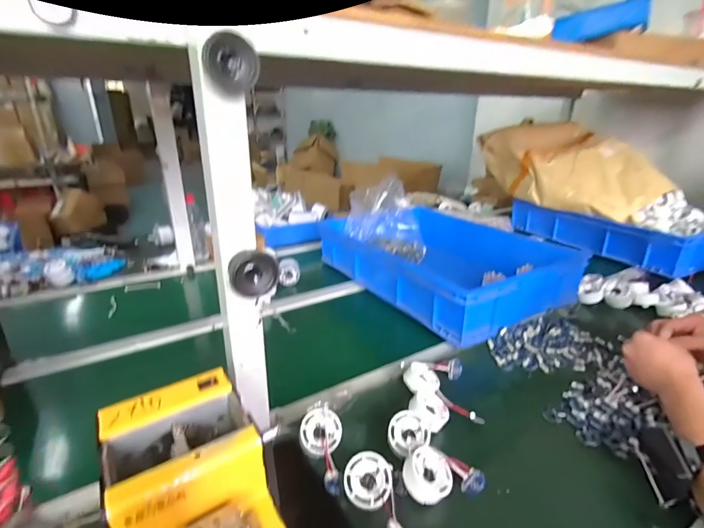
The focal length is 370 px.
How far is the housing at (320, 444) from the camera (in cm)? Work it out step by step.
Opposite edges: (327, 404), (325, 488)
Real size ~ 10.9 cm
Size in pixels = sqrt((327 - 325)**2 + (488 - 404)**2) = 84 px
Distance from the camera = focal length * real size / size in pixels = 370 * 10.9 / 84 = 48.0 cm
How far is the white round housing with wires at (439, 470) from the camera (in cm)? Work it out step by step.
Opposite edges: (402, 477), (485, 477)
Real size ~ 10.1 cm
Size in pixels = 485 - 402 = 83 px
Distance from the camera = focal length * real size / size in pixels = 370 * 10.1 / 83 = 45.0 cm
